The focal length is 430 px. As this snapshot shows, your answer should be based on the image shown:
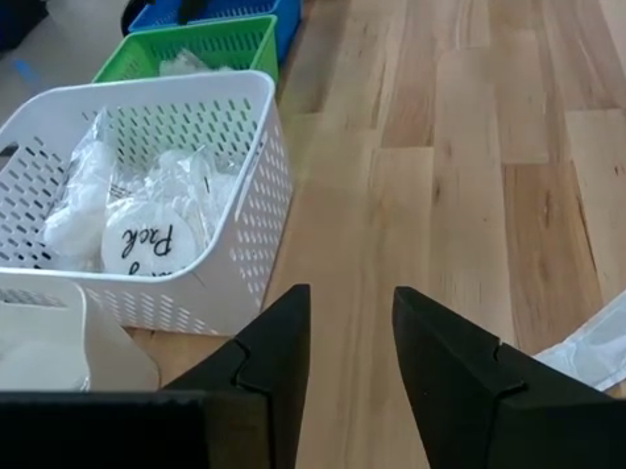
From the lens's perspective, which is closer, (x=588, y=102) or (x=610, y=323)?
(x=610, y=323)

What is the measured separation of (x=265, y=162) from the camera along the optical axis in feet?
0.786

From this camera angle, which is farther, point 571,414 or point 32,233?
point 32,233

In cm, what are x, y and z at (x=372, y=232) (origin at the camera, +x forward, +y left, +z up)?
(27.5, -3.8, 0.1)

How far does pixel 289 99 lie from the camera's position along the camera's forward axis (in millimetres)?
380

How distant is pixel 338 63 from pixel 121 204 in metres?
0.243

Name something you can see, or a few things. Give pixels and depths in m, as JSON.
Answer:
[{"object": "white perforated basket", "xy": [237, 96], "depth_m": 0.272}]

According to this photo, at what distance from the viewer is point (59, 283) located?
0.655 feet

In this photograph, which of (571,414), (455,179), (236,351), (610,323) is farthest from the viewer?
(455,179)

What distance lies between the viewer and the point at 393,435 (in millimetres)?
201

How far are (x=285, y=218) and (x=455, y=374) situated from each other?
0.736 ft

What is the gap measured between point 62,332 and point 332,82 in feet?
0.938

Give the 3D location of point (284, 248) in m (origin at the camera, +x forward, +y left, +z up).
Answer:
(0.283, 0.019, -0.009)

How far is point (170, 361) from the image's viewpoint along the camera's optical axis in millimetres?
252

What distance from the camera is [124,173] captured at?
0.266 m

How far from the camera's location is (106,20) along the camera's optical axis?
9.343 feet

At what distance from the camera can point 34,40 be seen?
9.557ft

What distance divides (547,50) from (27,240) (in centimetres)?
41.9
